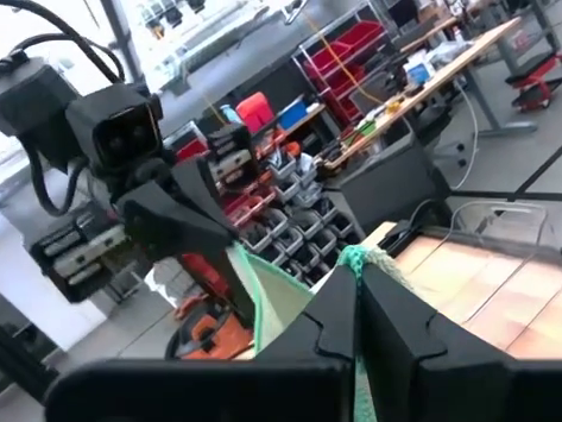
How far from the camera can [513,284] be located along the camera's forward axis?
0.54 m

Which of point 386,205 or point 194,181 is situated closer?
point 194,181

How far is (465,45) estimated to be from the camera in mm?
2741

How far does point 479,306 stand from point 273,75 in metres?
4.63

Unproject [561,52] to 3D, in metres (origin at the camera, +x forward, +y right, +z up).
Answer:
(2.899, 2.269, 1.283)

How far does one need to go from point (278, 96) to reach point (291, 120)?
0.51 m

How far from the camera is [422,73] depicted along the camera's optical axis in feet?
8.98

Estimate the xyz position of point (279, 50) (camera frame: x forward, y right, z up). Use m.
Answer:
(4.904, -0.006, 2.034)

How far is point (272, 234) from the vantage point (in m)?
2.39

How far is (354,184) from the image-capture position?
2.25 m

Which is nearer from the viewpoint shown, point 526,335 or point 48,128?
point 48,128

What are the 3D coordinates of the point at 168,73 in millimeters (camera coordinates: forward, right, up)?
(4462, -1259, 1552)

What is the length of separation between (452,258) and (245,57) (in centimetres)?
461.4

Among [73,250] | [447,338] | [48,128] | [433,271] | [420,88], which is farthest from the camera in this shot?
[420,88]

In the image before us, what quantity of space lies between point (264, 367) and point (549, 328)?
545 millimetres

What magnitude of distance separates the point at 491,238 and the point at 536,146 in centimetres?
235.2

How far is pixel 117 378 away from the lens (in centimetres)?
3.6

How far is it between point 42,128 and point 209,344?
1.97 m

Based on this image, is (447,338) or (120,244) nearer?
(447,338)

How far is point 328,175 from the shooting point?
2.52 meters

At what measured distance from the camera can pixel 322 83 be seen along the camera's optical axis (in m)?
4.75

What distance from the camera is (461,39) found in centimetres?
284.1

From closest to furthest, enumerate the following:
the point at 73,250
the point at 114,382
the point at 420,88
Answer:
the point at 114,382
the point at 73,250
the point at 420,88
